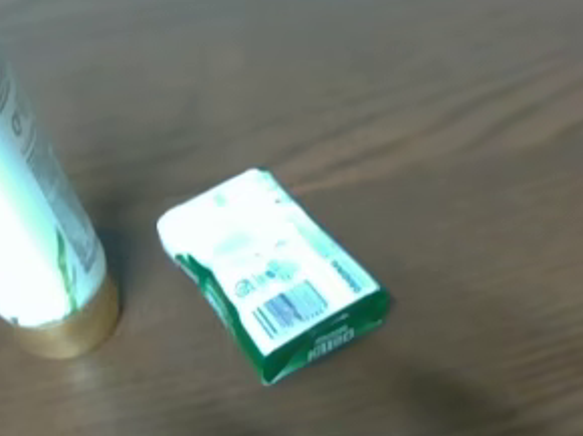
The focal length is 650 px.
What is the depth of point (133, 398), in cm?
25.1
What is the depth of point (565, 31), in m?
0.374
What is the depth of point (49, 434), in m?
0.246
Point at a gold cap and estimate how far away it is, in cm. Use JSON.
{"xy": [59, 340], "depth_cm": 25.8}
